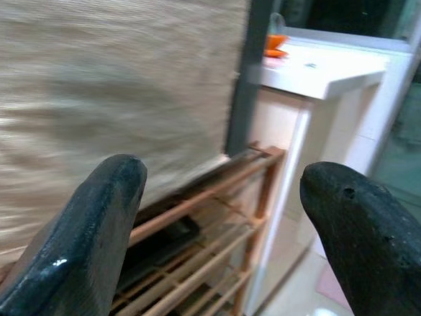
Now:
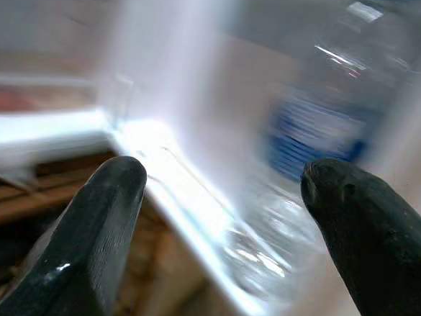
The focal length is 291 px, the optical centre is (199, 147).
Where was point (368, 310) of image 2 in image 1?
on the gripper
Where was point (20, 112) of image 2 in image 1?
hidden
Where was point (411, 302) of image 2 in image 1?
on the gripper
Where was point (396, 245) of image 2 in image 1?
on the gripper
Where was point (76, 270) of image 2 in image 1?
on the gripper
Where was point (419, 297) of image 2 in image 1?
on the gripper
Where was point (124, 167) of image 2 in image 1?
on the gripper
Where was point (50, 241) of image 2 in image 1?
on the gripper
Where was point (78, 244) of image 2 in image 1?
on the gripper
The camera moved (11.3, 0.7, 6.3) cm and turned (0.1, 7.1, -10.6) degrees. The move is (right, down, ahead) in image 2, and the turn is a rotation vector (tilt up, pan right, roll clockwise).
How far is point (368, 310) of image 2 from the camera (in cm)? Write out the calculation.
In image 1: it moves with the camera, so can't triangulate
Estimated depth ≈ 7.3 cm
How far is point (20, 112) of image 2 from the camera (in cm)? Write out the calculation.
In image 1: hidden, so can't triangulate
Estimated depth ≈ 41.7 cm
